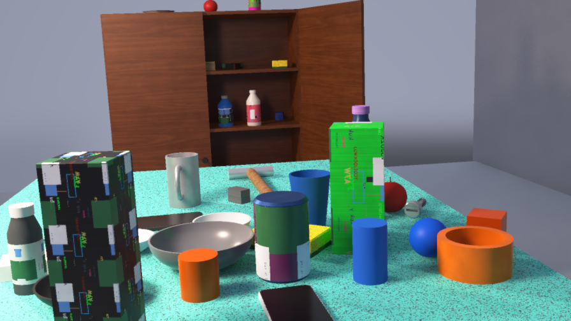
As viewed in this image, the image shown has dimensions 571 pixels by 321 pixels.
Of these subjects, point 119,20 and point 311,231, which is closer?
point 311,231

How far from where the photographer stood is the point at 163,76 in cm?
259.5

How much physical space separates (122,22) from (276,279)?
2.036 m

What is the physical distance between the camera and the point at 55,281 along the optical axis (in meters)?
0.568

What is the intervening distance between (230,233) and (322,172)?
206 mm

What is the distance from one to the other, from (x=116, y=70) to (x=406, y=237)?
1.939 meters

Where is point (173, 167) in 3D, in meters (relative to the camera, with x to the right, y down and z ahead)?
(-0.221, 0.013, 1.160)

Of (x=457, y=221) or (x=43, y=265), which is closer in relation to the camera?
(x=43, y=265)

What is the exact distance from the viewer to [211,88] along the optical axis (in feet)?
9.536

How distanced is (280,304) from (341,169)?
0.786 feet

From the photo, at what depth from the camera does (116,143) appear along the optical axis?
2.613m

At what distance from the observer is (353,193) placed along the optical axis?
2.798 ft

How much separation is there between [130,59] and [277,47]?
0.742 meters

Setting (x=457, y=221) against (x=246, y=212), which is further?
(x=246, y=212)

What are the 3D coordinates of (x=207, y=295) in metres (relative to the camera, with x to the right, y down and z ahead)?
(-0.096, 0.166, 0.723)

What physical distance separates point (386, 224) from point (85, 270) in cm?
37.5

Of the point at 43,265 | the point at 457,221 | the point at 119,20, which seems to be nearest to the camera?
the point at 43,265

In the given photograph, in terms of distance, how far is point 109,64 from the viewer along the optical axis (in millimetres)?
2550

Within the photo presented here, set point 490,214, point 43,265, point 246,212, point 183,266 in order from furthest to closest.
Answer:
point 246,212 → point 490,214 → point 43,265 → point 183,266

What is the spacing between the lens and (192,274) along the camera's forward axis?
0.715 meters

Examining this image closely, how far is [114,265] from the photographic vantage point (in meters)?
0.559

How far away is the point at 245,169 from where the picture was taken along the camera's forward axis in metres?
1.423

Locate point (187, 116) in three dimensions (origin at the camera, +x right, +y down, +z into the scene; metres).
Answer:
(-0.441, -0.200, 2.642)
